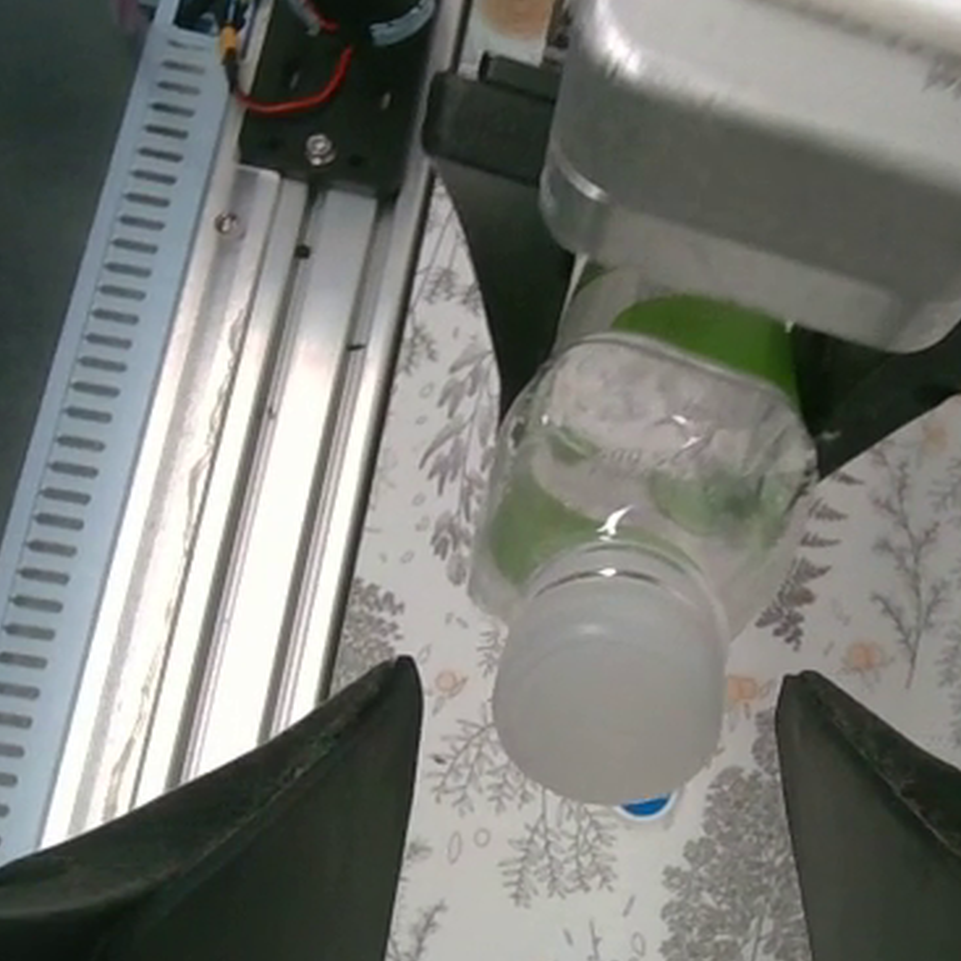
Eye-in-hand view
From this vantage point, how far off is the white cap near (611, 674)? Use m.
Approximately 0.139 m.

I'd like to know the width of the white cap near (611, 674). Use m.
Approximately 0.031 m.

